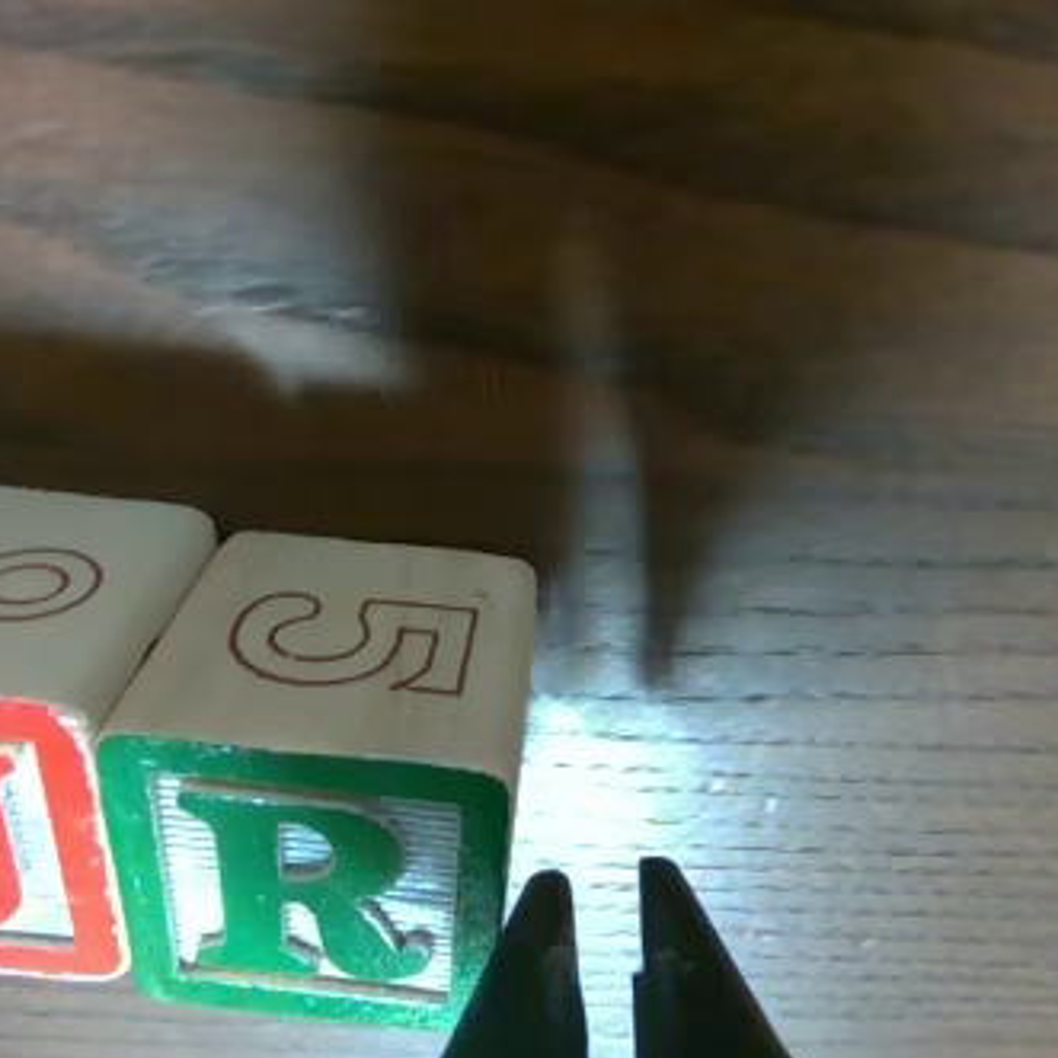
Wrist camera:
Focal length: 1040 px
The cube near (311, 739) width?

2.9 centimetres.

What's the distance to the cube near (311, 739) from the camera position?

7.5 centimetres.

